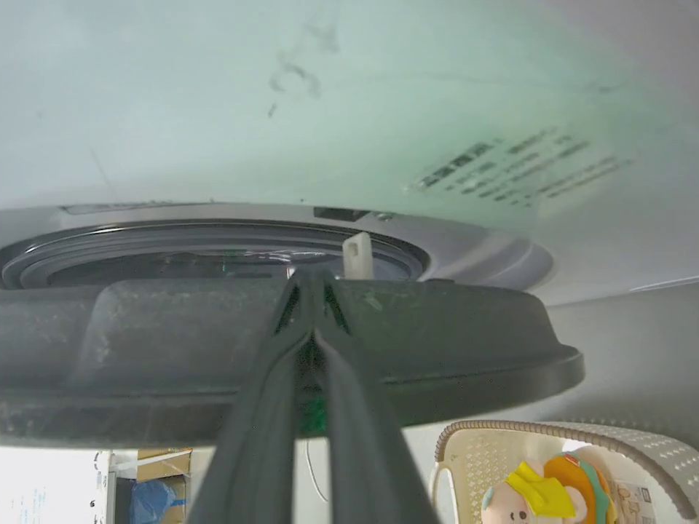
### Find the distance between the spot at pixel (678, 314) and the camera. Reply in plain English.
0.440 metres or so.

### The spot at pixel (630, 440) is how far from the spot at pixel (448, 491)? Reply in plain English.
Somewhere around 0.247 metres.

### How far into the scene is the spot at pixel (628, 355), counting from the camera? Reply in plain English.
The spot at pixel (628, 355) sits about 0.477 metres away.

### Tell me the distance between the camera and the spot at pixel (595, 356). Reply in plain English.
I'd say 0.506 metres.

### Say the depth of the spot at pixel (448, 491). Reply in plain English.
0.515 metres from the camera.

